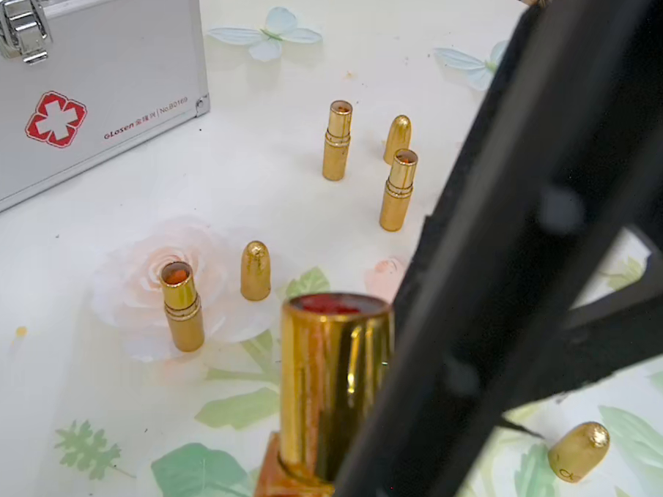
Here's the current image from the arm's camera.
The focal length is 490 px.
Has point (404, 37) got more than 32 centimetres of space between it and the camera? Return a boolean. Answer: True
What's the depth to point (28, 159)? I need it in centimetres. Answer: It's roughly 34.0 centimetres from the lens.
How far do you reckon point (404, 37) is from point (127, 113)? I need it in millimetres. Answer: approx 327 millimetres
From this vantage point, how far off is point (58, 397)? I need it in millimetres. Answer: Somewhere near 272 millimetres.
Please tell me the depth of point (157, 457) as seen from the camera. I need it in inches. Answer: Maybe 10.1 inches.
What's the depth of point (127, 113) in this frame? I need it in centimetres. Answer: Approximately 37.9 centimetres.
